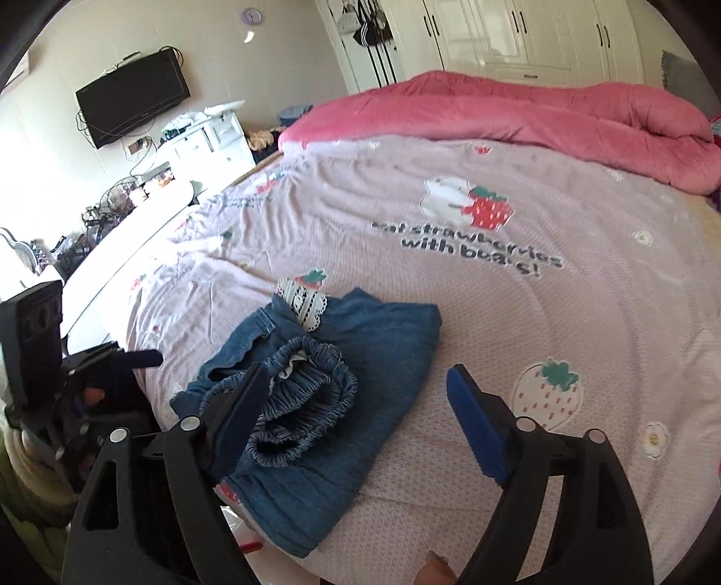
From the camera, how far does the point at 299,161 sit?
769 millimetres

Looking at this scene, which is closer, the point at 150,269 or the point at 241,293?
the point at 241,293

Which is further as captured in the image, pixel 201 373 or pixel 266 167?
pixel 266 167

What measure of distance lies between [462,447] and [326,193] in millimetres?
507

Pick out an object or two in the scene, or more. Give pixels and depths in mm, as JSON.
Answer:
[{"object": "rolled pink quilt", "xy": [517, 112], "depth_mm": 448}, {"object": "pink strawberry-print bedspread", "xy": [517, 315], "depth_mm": 226}, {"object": "pants", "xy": [325, 396], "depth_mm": 183}]

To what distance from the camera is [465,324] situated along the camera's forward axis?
0.238m

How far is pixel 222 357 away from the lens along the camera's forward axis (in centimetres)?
22.8

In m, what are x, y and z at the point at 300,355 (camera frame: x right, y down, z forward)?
(-0.041, 0.042, 0.192)

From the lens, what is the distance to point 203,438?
6.6 cm

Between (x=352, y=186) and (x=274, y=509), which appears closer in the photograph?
(x=274, y=509)

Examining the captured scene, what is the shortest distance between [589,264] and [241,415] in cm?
34.7

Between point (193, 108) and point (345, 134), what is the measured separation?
5.275 ft

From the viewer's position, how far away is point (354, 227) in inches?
16.22

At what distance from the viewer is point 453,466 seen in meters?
0.155

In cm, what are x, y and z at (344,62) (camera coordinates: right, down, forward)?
(-15.8, -290.6, 250.2)

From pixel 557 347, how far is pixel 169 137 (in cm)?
196.8

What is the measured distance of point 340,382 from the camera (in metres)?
0.187

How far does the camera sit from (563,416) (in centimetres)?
14.7
